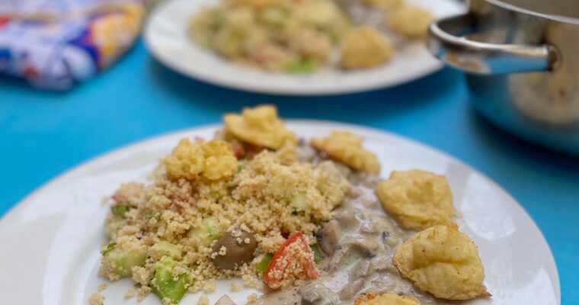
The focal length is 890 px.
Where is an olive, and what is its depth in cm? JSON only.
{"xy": [235, 248], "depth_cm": 42.3}
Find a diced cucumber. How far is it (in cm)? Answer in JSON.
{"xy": [124, 260], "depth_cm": 42.3}
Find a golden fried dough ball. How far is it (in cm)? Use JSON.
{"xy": [442, 263], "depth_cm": 40.1}
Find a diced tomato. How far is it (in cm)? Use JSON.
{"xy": [290, 256], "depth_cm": 41.8}
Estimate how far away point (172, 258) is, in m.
0.423
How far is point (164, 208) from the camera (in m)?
0.436
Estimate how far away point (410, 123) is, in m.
0.605
